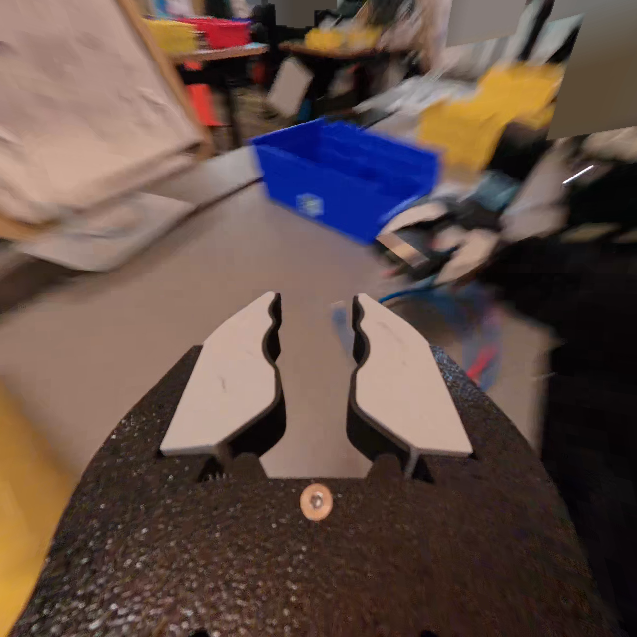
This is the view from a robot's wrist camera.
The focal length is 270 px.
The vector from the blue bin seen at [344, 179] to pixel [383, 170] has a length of 213 millimeters.
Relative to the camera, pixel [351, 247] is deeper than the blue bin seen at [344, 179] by 60 millimeters.
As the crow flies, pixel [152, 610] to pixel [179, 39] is 2251 millimeters.
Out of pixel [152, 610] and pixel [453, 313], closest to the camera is pixel [152, 610].
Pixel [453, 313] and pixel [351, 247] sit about 194 millimeters from each other.
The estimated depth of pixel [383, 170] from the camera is 555 millimeters.
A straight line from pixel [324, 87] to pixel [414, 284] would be 3735 millimeters long.
